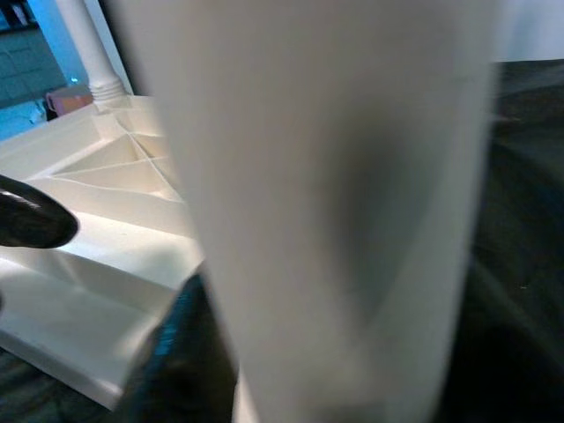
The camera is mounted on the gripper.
depth of point (296, 80)
In millimetres, please. Say it as you would aloud. forty-five millimetres
Estimate depth: the leg at (334, 176). In millimetres, please. Say it as you would aloud. forty-nine millimetres
how far between the leg at (334, 176) and point (256, 91)
In millimetres, please. Say it as you would aloud. fifteen millimetres
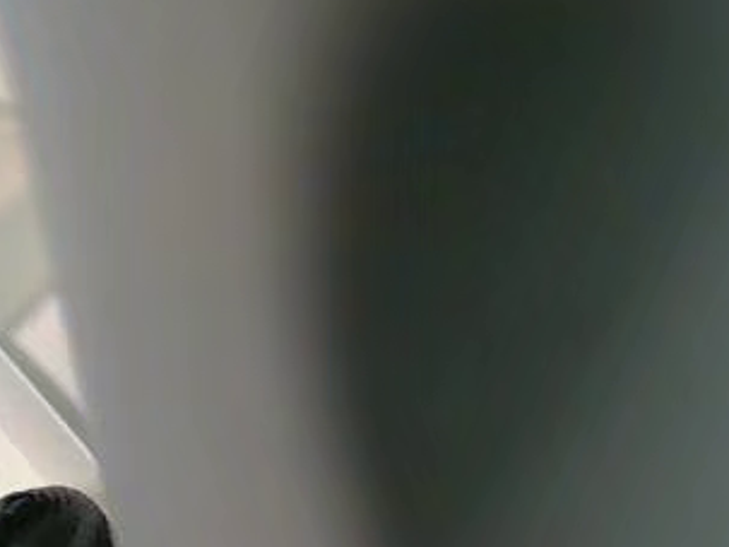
depth of point (547, 42)
In millimetres, please. Say it as you would aloud. sixty millimetres
Estimate depth: point (335, 78). In millimetres, please. Say it as you would aloud. sixty-seven millimetres
how far between point (335, 78) and point (326, 280)
In millimetres, please. Say it as you would aloud. fourteen millimetres
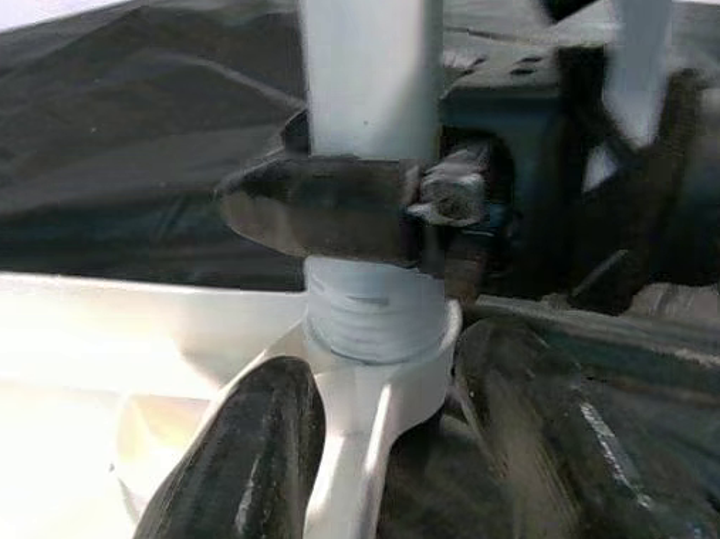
depth of the corner socket at (411, 392)
In millimetres, please. Say it as you would aloud. one hundred eighty-one millimetres
Estimate depth: point (311, 444). In millimetres, please. Say it as you would aloud. eighty-three millimetres
how far between the corner socket at (411, 392) and point (487, 227)
In millimetres, please. Say it as you would aloud. seventy millimetres
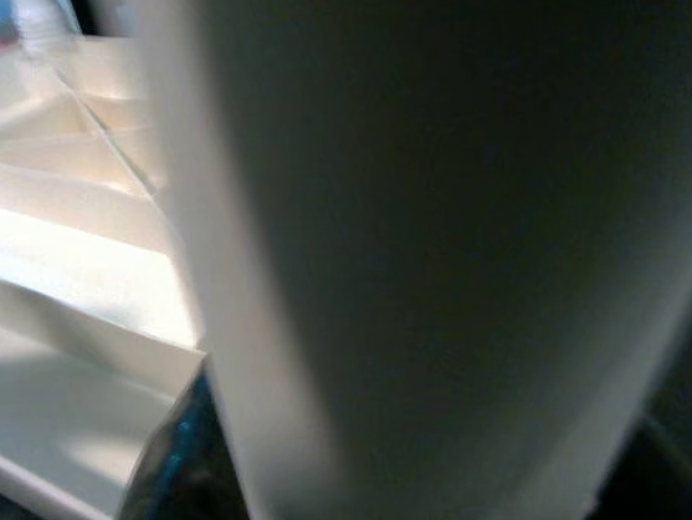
depth of the leg at (425, 233)
In millimetres, please. Say it as you would aloud. forty-nine millimetres
Estimate depth: point (210, 19). In millimetres, please. Say it as you would aloud. thirty-nine millimetres
how far between the leg at (425, 233) and point (386, 212)
In millimetres, please. Say it as you would aloud. four millimetres
